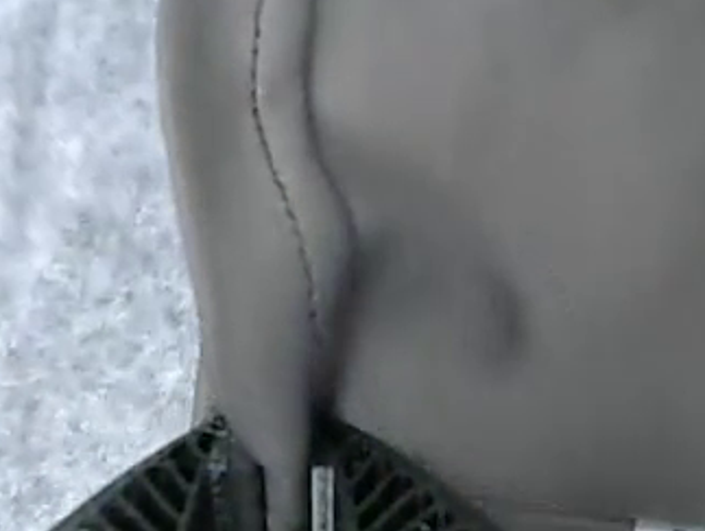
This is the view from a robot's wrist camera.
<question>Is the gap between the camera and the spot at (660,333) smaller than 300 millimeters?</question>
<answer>Yes</answer>
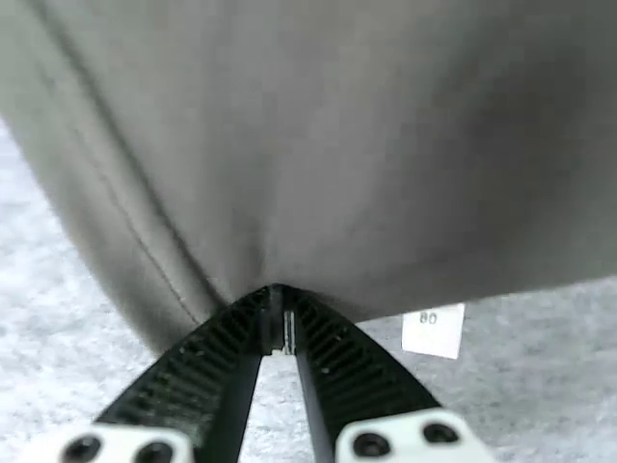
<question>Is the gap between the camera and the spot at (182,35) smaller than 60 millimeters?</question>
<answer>No</answer>
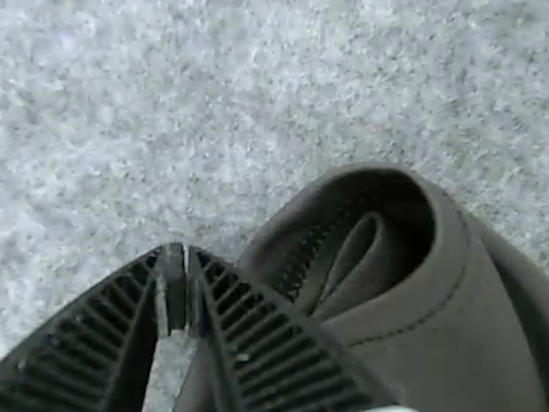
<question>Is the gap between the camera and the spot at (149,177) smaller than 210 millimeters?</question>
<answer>Yes</answer>
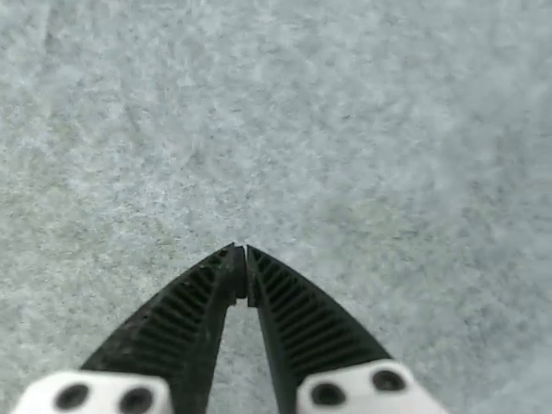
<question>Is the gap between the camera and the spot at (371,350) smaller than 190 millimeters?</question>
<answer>Yes</answer>
